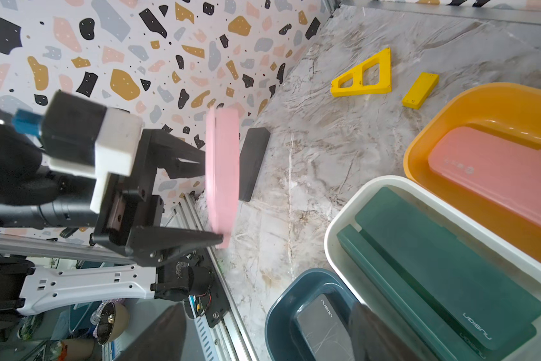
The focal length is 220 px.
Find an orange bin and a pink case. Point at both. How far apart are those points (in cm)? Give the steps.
Orange bin: pixel (516, 120), depth ≈ 29.5 cm
Pink case: pixel (222, 118), depth ≈ 15.8 cm
Gap in the image plane ≈ 37.5 cm
Depth gap = 29.5 − 15.8 = 13.7 cm
Total distance = √(gap in the image plane² + depth gap²) = √(37.5² + 13.7²) = 39.9 cm
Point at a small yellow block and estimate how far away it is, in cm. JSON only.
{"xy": [422, 87], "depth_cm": 38.8}
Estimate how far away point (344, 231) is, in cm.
33.5
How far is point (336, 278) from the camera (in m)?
0.325
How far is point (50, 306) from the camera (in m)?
0.361
